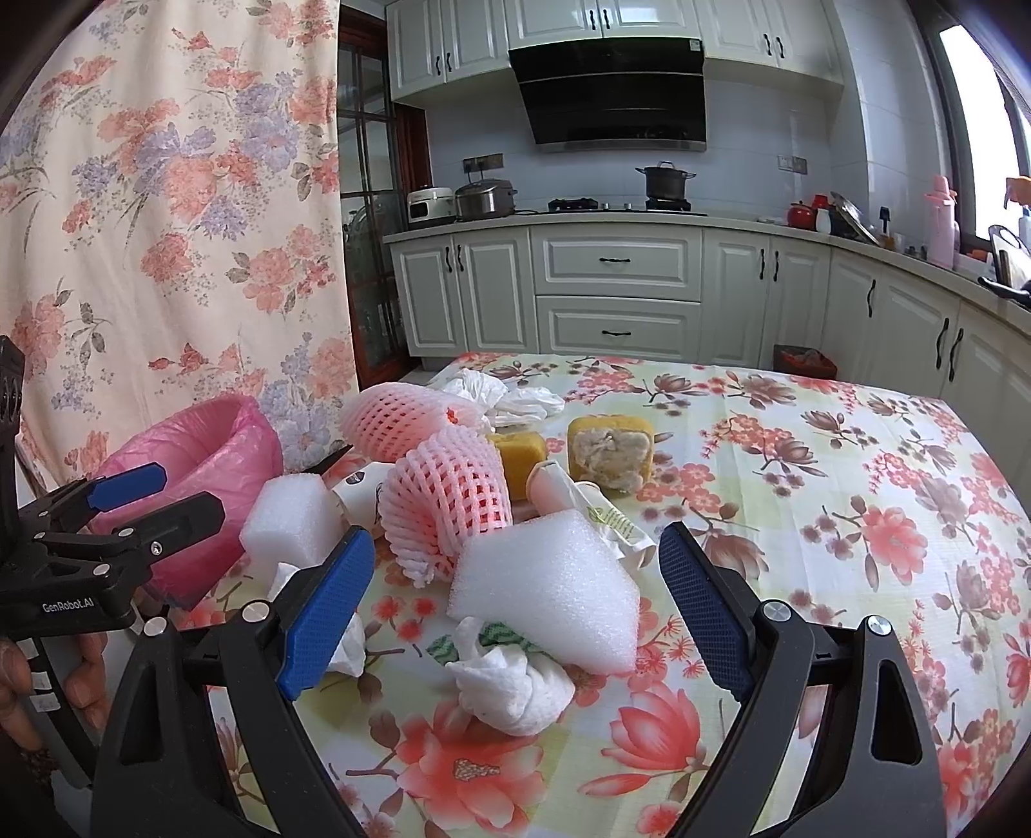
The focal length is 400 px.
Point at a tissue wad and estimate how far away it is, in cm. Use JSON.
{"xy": [610, 449], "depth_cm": 28.3}
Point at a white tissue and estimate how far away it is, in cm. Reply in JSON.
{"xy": [517, 693], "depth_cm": 13.7}
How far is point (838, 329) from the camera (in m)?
1.139
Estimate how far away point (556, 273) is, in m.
1.633
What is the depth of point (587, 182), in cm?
180.1
